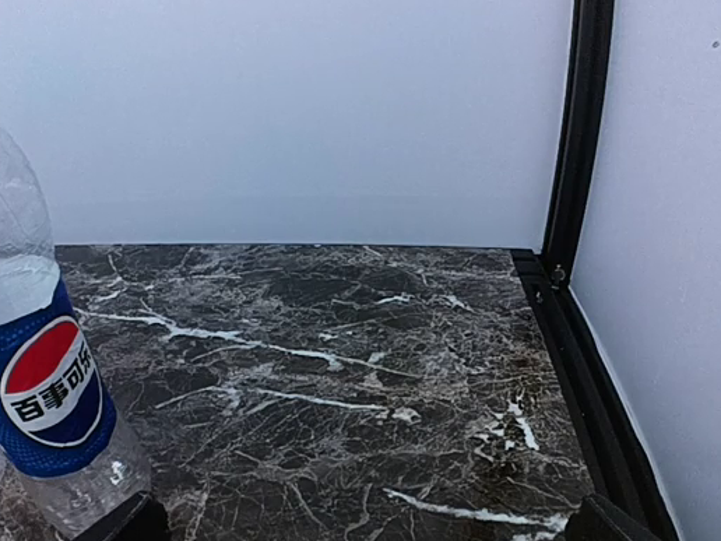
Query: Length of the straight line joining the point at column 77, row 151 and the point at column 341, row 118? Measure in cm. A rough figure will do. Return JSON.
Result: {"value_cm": 30}
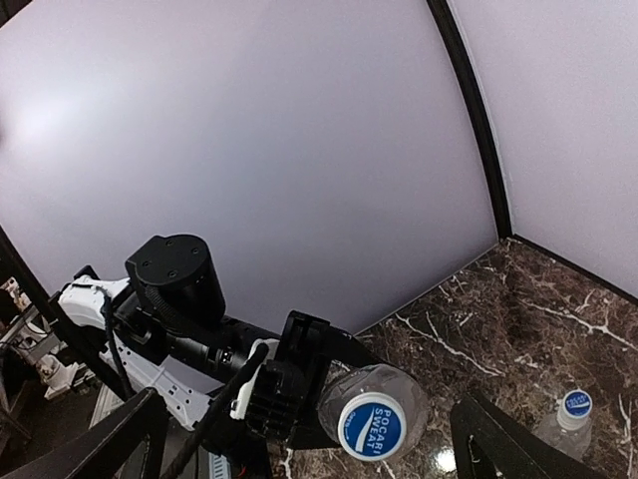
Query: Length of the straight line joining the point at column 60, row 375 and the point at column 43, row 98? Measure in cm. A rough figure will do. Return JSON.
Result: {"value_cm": 105}
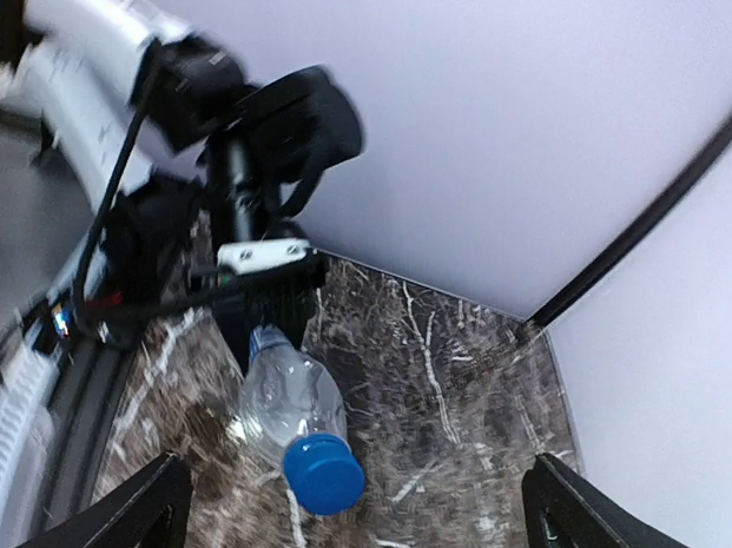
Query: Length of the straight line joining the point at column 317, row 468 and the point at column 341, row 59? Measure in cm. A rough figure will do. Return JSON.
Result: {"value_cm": 47}
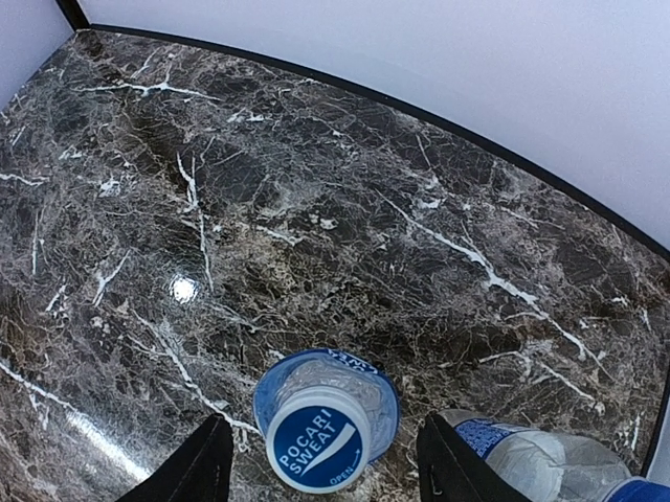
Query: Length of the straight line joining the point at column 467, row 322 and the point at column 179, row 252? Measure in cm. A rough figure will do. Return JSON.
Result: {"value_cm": 28}
